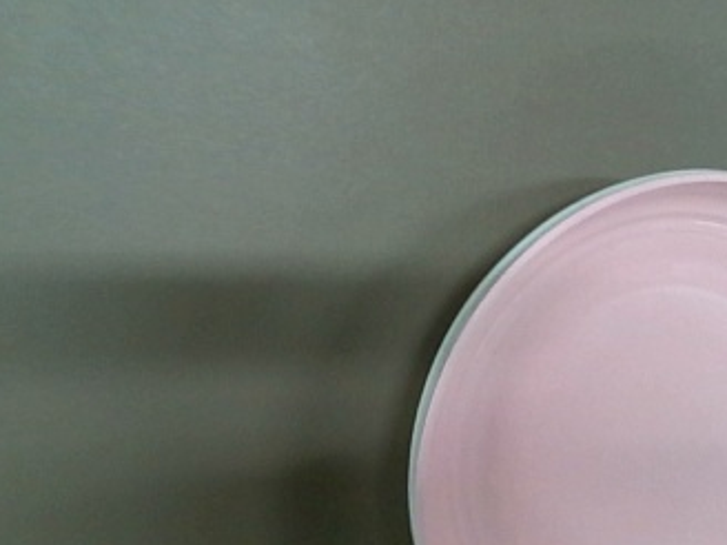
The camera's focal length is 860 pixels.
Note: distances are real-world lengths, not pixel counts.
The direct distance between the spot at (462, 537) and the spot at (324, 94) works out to 153 millimeters.
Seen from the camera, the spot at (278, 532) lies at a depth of 288 millimeters.
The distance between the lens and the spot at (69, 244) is 264 millimeters.
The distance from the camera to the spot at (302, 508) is 288 millimeters.
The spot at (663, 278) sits 294 millimeters from the camera.
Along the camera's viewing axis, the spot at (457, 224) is 286 millimeters out.
